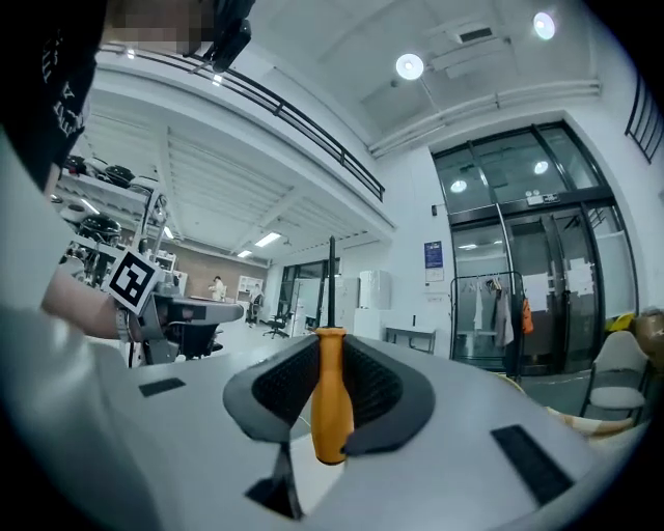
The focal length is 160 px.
<question>Quick one: depth of the point at (194, 281)?</question>
<answer>roughly 15.1 ft</answer>
<question>Quick one: depth of the point at (393, 148)?</question>
<answer>roughly 10.7 ft</answer>
<question>Quick one: depth of the point at (341, 210)?</question>
<answer>roughly 7.2 ft</answer>
<question>Quick one: depth of the point at (263, 139)?</question>
<answer>roughly 4.2 ft</answer>
<question>Quick one: depth of the point at (239, 216)?</question>
<answer>roughly 10.0 ft</answer>
